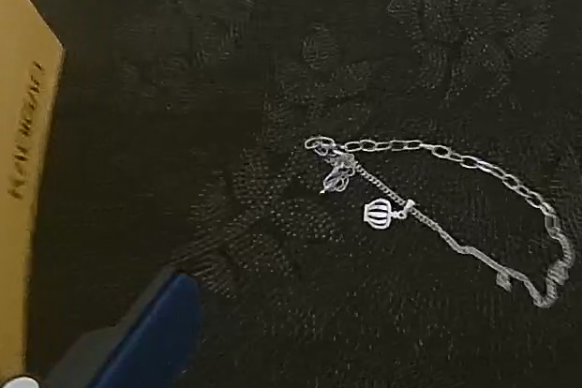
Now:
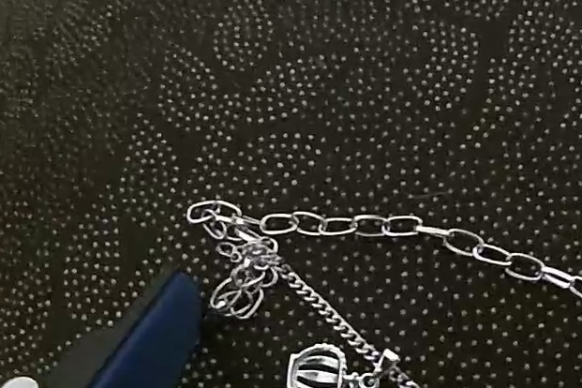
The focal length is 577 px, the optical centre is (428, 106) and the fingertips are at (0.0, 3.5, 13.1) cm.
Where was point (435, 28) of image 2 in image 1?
[424, 47]
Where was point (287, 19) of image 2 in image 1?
[343, 41]
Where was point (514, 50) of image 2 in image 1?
[464, 58]
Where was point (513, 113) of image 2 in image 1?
[463, 91]
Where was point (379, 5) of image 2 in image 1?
[394, 35]
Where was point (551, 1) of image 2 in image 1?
[483, 30]
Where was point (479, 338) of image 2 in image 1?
[450, 194]
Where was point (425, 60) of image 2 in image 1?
[420, 65]
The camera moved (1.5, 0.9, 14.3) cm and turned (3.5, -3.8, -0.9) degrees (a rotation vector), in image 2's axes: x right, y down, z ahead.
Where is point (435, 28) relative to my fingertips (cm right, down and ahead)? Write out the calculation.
Match in image 1: (424, 47)
Lens distortion: small
Corrected for the turn = (424, 47) rotated by (-3.5, 3.8, 0.9) degrees = (463, 83)
Shift in y = 83 - 28 = 55 px
Pixels from centre = 83 - 106 = -23 px
Depth = (focal length * move down - pixels from centre * move ahead) / shift = (577 * 0.9 - (-23) * 14.3) / 55 = (519.3 - (-328.9)) / 55 = 848.2 / 55 = 15.4 cm
Right of the camera = (x - centre x) * depth / focal length = (435 - 428) * 15.4 / 577 = 0.2 cm
Down from the camera = (y - centre y) * depth / focal length = (28 - 106) * 15.4 / 577 = -2.1 cm
Offset = (right, down, depth) - fingertips = (0.2, -2.1, 15.4) - (0.0, 3.5, 13.1) = (0.2, -5.6, 2.3) cm
Would closing now pinch that exact spot? no
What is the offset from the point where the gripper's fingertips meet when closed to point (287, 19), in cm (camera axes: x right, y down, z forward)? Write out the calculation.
Match in image 1: (343, 41)
Lens distortion: small
Corrected for the turn = (343, 41) rotated by (-3.5, 3.8, 0.9) degrees = (383, 76)
Shift in x = 383 - 287 = 96 px
Pixels from centre = 383 - 428 = -45 px
Depth = (focal length * move right - pixels from centre * move ahead) / shift = (577 * 1.5 - (-45) * 14.3) / 96 = (865.5 - (-643.5)) / 96 = 1509 / 96 = 15.7 cm
Right of the camera = (x - centre x) * depth / focal length = (287 - 428) * 15.7 / 577 = -3.8 cm
Down from the camera = (y - centre y) * depth / focal length = (19 - 106) * 15.7 / 577 = -2.4 cm
Offset = (right, down, depth) - fingertips = (-3.8, -2.4, 15.7) - (0.0, 3.5, 13.1) = (-3.8, -5.9, 2.6) cm
Would closing now pinch that exact spot? no
